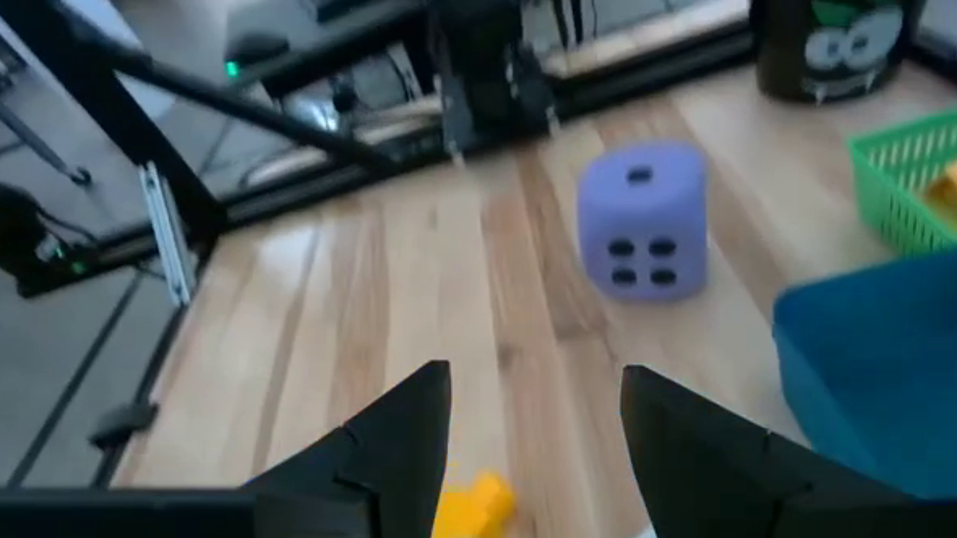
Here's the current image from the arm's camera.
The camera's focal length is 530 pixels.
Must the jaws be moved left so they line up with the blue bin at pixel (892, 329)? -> No.
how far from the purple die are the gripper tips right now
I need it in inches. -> 9.9 inches.
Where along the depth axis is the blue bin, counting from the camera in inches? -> 11.0 inches.
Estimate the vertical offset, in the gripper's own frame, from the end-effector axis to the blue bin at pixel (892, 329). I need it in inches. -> 2.4 inches down.
